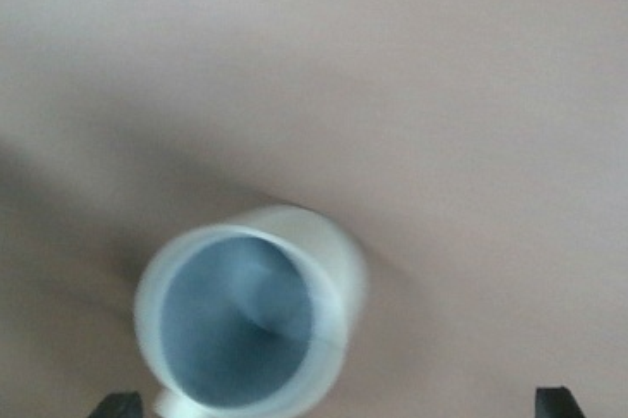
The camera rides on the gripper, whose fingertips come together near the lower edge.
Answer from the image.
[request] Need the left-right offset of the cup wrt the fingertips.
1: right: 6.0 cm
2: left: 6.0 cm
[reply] 2
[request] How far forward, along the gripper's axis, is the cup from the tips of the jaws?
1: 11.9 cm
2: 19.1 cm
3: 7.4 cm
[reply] 2
